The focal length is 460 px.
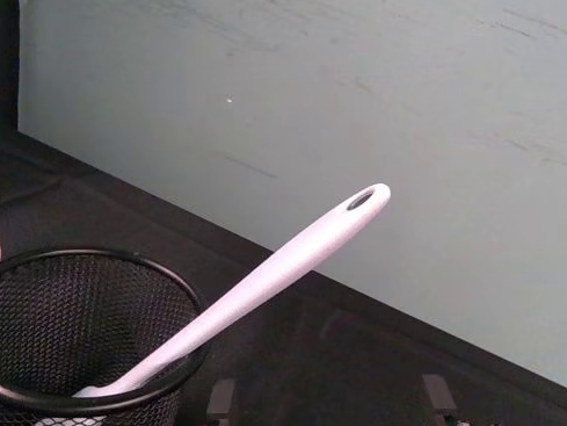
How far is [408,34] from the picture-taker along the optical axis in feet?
2.041

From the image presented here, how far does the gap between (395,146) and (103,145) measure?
531 mm

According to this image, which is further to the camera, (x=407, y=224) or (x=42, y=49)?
(x=42, y=49)

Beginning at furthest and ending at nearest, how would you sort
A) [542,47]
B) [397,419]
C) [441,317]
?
1. [441,317]
2. [542,47]
3. [397,419]

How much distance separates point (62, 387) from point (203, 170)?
1.994 ft

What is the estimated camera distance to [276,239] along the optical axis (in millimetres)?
802

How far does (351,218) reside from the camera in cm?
15.0

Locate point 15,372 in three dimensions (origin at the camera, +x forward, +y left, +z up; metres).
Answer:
(0.192, 0.113, -0.067)

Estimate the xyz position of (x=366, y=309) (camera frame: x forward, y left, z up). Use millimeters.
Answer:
(405, -75, -86)

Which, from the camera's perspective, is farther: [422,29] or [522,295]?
[522,295]

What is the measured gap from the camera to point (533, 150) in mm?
618

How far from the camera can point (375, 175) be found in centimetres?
70.5

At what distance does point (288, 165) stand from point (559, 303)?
47.2 cm

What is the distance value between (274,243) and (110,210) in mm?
415

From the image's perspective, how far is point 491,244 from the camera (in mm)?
682

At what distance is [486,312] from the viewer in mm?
723

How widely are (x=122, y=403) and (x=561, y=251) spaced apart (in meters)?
0.685

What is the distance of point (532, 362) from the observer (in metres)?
0.728

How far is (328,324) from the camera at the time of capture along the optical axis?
1.227ft

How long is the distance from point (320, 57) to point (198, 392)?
52.3cm

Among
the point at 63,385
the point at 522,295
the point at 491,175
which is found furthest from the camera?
the point at 522,295

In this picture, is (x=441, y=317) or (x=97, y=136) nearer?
(x=441, y=317)

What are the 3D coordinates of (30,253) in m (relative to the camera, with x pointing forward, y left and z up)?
(0.190, 0.104, -0.017)
